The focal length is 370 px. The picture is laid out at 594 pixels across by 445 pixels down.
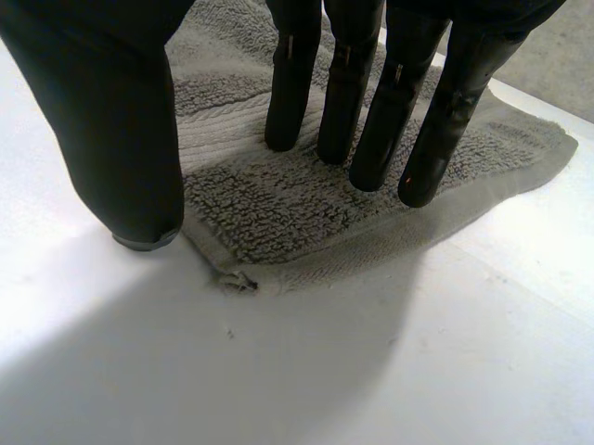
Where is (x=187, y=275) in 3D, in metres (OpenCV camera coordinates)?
(-0.031, 0.016, 0.107)

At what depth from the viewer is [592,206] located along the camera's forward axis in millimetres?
236

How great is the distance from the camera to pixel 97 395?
82 mm

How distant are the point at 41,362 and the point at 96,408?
0.058 feet

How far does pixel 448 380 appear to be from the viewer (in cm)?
10.7

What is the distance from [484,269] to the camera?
15.0cm

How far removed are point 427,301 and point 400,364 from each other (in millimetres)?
29

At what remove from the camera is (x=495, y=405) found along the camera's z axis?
0.11 metres

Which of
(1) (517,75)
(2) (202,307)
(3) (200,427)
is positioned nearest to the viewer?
(3) (200,427)

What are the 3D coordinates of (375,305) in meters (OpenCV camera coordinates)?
(0.026, 0.028, 0.118)

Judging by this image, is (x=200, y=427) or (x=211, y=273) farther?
(x=211, y=273)

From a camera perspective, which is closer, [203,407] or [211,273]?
[203,407]

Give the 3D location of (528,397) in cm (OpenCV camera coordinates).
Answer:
(7.2, 5.5, 11.2)

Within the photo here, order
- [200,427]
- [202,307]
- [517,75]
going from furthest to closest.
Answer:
[517,75] → [202,307] → [200,427]

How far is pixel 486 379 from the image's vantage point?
0.11 m

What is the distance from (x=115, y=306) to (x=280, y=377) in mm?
48

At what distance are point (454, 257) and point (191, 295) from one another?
0.10 meters

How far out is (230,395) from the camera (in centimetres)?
8.9

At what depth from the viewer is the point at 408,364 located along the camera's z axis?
0.11m

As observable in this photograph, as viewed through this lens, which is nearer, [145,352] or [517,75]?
[145,352]

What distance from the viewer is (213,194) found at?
0.13 m

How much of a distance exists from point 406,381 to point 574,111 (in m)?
0.63

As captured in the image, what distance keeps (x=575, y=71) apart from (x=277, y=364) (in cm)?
64.9
